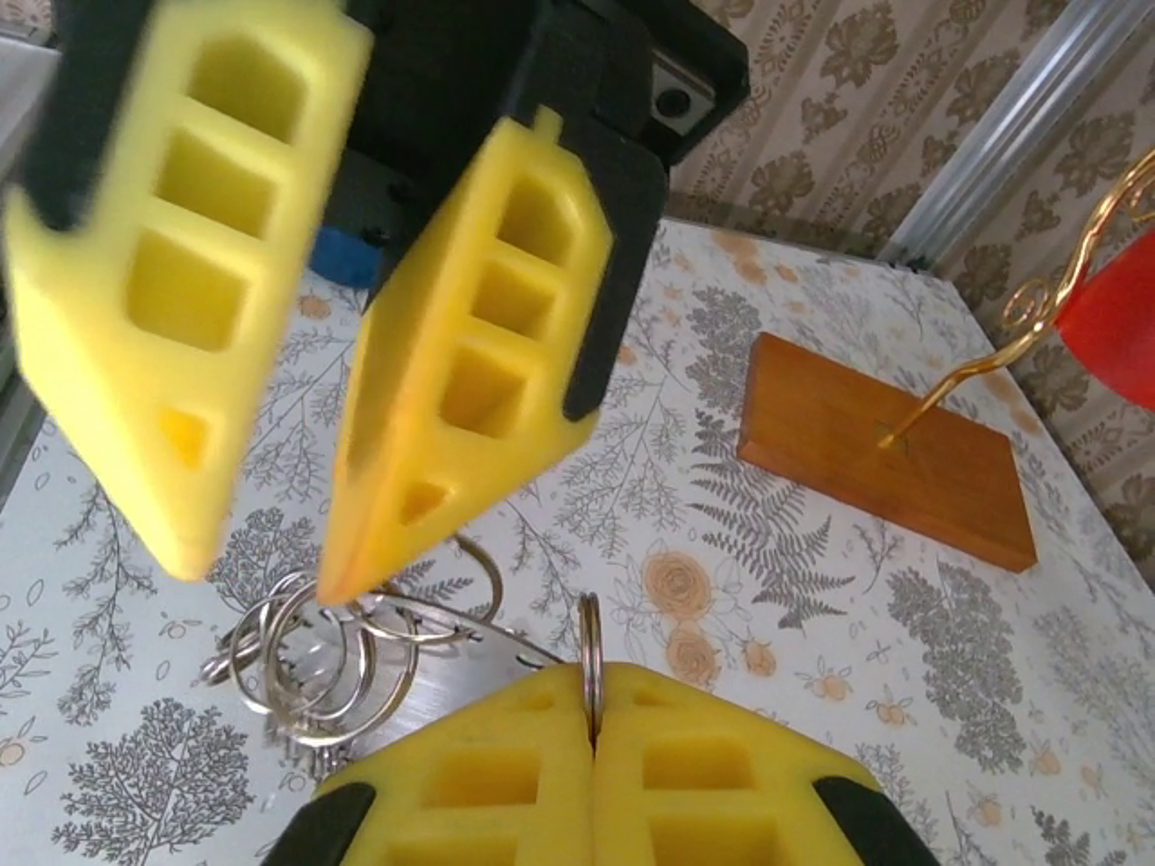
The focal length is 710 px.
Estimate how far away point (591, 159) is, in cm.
9.7
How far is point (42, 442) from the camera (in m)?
0.329
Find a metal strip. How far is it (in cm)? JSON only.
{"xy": [1089, 35], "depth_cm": 59.4}
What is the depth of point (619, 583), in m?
0.377
